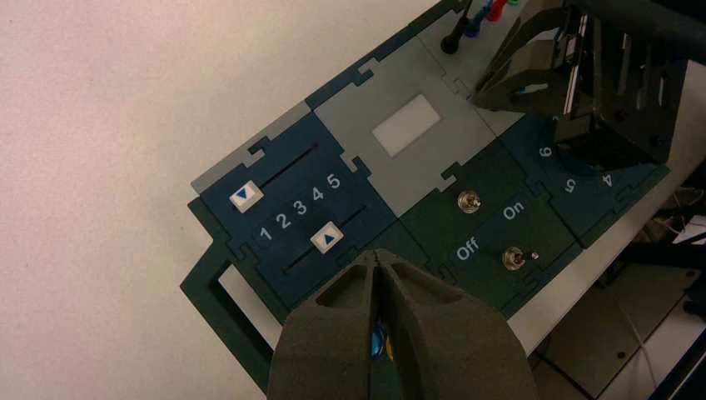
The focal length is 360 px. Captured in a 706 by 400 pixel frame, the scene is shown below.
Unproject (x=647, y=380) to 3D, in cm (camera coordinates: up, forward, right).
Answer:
(-25.3, 50.9, 42.1)

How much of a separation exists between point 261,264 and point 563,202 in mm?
228

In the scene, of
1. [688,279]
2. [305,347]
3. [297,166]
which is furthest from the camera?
[688,279]

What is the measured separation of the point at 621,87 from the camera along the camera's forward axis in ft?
0.52

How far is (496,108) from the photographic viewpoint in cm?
25.9

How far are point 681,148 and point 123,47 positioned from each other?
57.2 cm

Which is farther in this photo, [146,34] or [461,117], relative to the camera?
[146,34]

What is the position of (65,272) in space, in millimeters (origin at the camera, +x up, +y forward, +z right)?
(-62, 315, -253)

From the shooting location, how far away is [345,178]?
0.26m

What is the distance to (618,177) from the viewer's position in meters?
0.28

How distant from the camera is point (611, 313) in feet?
1.99

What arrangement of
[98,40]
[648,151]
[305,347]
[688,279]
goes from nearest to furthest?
[305,347] → [648,151] → [98,40] → [688,279]

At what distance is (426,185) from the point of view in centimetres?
26.3

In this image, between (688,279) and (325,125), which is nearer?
(325,125)

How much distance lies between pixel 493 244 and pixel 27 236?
0.39 m

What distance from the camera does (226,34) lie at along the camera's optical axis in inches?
13.44

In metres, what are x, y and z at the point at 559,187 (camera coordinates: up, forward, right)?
(0.012, 0.273, 0.157)

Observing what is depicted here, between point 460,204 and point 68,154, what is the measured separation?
34.2 cm

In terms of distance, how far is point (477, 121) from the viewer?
0.27 m

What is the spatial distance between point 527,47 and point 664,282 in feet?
1.97

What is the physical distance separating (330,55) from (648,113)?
267 millimetres

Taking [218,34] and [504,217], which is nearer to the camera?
[504,217]

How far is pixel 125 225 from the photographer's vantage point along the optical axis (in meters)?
0.32
